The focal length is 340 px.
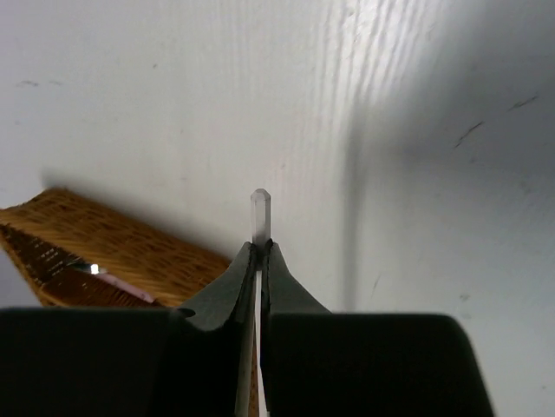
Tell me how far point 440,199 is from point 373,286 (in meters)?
0.08

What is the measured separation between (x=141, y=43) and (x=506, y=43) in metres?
0.19

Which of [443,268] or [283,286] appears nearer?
[283,286]

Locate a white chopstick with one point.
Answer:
(261,208)

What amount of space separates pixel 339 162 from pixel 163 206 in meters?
0.17

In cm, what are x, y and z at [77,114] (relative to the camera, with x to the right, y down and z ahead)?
(-16.6, -8.2, 27.9)

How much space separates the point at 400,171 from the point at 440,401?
0.16m

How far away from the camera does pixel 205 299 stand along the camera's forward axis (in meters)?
0.09

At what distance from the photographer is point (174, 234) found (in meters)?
0.31

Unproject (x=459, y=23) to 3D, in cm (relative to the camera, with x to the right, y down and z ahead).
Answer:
(7.0, -7.3, 13.0)

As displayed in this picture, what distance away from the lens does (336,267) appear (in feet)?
0.77

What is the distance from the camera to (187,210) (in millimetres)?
279

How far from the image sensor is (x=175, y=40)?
194 millimetres

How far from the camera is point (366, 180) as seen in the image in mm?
186

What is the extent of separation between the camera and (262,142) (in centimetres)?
20.6

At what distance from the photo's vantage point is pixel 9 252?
0.36m

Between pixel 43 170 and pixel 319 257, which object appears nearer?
pixel 319 257

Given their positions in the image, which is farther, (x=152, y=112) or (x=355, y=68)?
(x=152, y=112)
